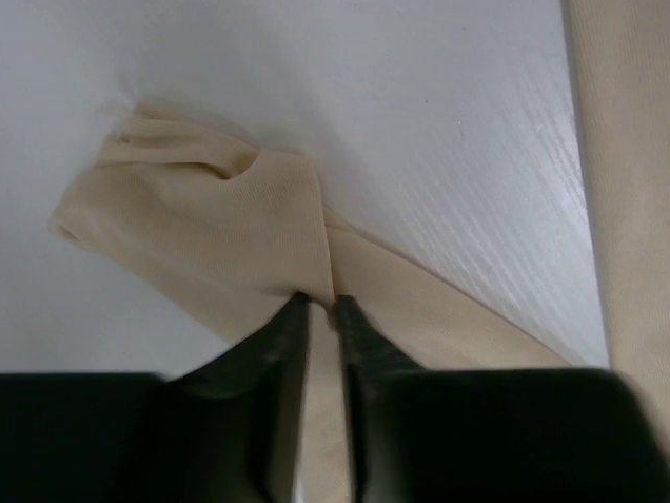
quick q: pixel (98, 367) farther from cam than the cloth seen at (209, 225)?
yes
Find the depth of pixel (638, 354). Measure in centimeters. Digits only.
15.7
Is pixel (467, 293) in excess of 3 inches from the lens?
yes
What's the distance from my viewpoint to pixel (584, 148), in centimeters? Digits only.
14.0
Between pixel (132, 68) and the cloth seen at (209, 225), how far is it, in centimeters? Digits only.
6.6
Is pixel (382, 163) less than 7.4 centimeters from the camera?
no
